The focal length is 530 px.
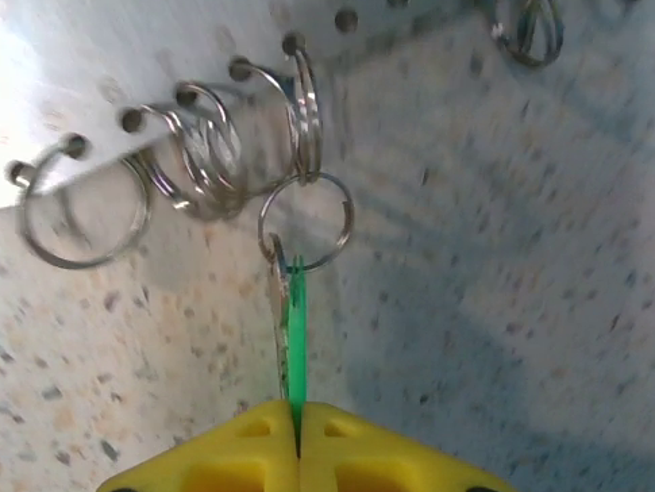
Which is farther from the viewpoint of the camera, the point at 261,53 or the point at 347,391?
the point at 347,391

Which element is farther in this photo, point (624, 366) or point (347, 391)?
point (624, 366)

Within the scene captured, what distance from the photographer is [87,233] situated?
95 mm

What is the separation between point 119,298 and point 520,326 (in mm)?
93

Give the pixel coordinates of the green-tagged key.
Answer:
(292,316)

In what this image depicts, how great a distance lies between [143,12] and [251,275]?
52 millimetres

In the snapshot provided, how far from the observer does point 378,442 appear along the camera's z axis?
7.6 centimetres

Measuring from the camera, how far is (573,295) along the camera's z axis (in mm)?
134

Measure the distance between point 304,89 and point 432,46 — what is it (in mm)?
27

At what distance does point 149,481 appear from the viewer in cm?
6.5

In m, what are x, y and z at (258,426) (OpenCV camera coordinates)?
(-0.011, 0.028, 0.082)

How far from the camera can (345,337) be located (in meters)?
0.118

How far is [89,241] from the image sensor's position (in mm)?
96

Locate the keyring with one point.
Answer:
[295, 120]

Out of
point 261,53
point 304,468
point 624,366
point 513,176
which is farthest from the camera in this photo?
point 624,366

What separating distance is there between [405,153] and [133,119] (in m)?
0.054

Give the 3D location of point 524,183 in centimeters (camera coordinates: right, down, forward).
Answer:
(4.4, -1.4, 12.0)

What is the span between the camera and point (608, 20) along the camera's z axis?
0.377ft

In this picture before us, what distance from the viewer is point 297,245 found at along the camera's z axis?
0.356ft
